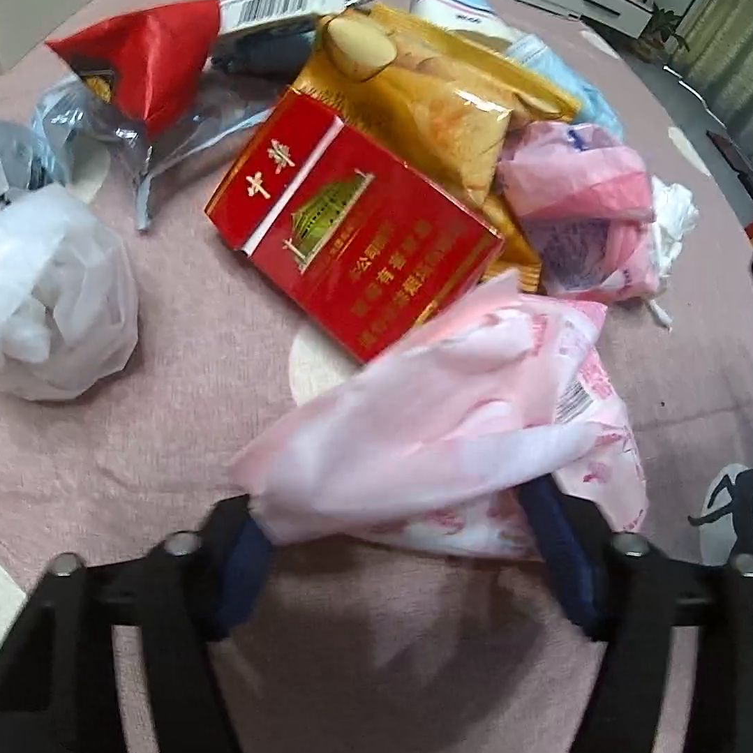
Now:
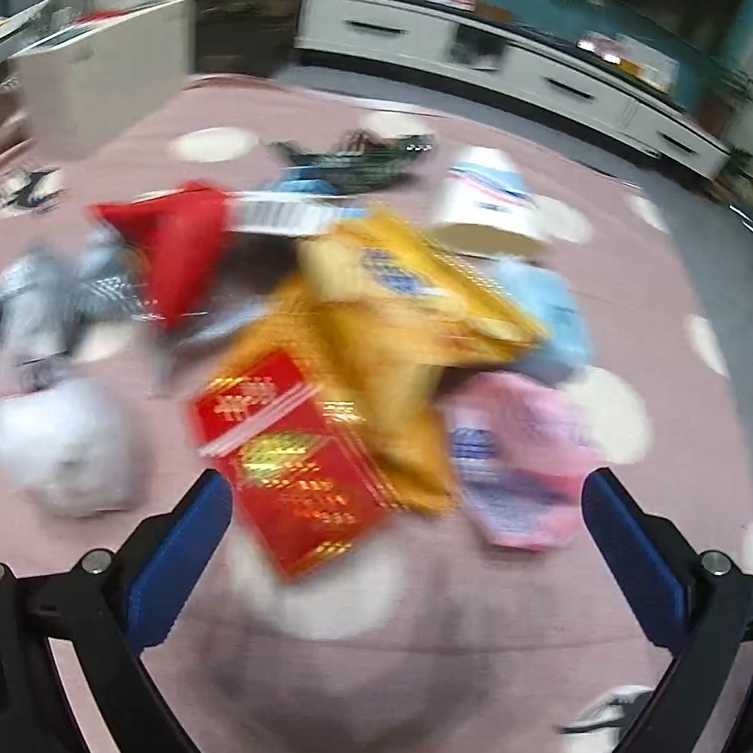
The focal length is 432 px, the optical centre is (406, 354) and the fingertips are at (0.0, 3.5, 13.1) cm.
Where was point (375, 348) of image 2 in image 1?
[433, 102]
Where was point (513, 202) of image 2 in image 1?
[486, 16]
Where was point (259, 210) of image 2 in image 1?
[248, 8]
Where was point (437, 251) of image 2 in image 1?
[450, 36]
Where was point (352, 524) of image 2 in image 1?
[451, 271]
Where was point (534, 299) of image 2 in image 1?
[559, 71]
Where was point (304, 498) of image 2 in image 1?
[382, 255]
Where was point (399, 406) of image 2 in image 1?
[474, 153]
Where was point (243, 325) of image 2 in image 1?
[244, 129]
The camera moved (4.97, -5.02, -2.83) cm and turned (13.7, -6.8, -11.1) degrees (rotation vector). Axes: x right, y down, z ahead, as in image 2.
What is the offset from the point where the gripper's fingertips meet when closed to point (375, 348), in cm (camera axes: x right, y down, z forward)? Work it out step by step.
Same point in image 1: (433, 102)
Lens distortion: large, but it mostly cancels out here
Without the rotation = (433, 102) rotated by (-13.7, 6.8, 11.1) degrees = (515, 235)
Parallax in x = 515 - 375 = 140 px
Pixels from centre = 515 - 406 = 109 px
Depth = (focal length · move right - pixels from centre · move ahead) / parallax = (432 · 4.97 - 109 · (-2.83)) / 140 = (2147.04 - (-308.47)) / 140 = 2455.51 / 140 = 17.5 cm
Right of the camera = (x - centre x) · depth / focal length = (375 - 406) · 17.5 / 432 = -1.3 cm
Down from the camera = (y - centre y) · depth / focal length = (348 - 354) · 17.5 / 432 = -0.2 cm
Offset = (right, down, depth) - fingertips = (-1.3, -0.2, 17.5) - (0.0, 3.5, 13.1) = (-1.3, -3.7, 4.4) cm
If I closed now, would that point be between the fingertips? no
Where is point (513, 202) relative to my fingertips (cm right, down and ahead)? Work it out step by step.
Same point in image 1: (486, 16)
Lens distortion: too large to triangulate
Estimated depth ≈ 30.3 cm
Right of the camera ≈ 8.0 cm
Down from the camera ≈ -11.4 cm
Offset = (right, down, depth) - fingertips = (8.0, -11.4, 30.3) - (0.0, 3.5, 13.1) = (8.0, -14.9, 17.2) cm
If I closed now, would that point be between the fingertips? no
